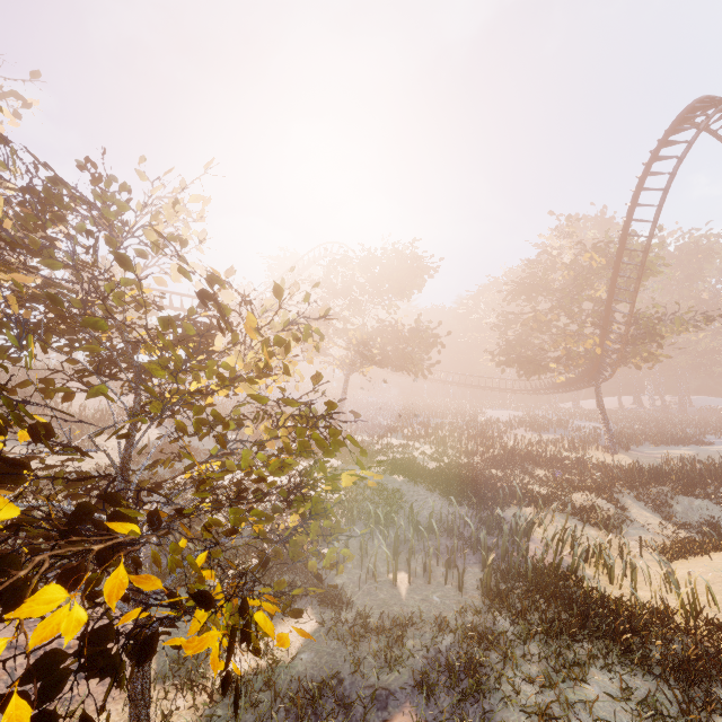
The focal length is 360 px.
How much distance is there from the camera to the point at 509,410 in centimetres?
6212

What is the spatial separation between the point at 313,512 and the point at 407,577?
6706 mm

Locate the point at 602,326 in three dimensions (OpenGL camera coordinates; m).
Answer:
(17.45, 2.48, -26.03)

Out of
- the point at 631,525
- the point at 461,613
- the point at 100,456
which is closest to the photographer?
the point at 461,613

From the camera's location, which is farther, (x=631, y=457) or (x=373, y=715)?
(x=631, y=457)

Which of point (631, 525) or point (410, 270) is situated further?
point (410, 270)

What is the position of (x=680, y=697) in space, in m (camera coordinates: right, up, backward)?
(5.95, -6.26, -6.71)

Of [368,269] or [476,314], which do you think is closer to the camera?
[368,269]

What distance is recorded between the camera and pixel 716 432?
4381cm

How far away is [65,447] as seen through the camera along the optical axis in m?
3.37

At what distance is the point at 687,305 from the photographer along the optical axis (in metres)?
59.4

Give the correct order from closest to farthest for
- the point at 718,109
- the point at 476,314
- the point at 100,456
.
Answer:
the point at 100,456
the point at 718,109
the point at 476,314

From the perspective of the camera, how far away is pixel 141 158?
4008 millimetres

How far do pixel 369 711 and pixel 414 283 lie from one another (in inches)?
942

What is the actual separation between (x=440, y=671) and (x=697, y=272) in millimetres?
84837

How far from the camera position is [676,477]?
2078cm

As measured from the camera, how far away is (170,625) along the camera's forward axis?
338cm

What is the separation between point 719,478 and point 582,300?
14468 mm

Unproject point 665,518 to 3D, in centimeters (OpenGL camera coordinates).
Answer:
(1442, -747, -1712)

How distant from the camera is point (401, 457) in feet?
79.3

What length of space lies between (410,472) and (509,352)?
19658 millimetres

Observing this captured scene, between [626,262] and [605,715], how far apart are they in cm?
2584

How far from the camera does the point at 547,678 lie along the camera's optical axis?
20.5 feet
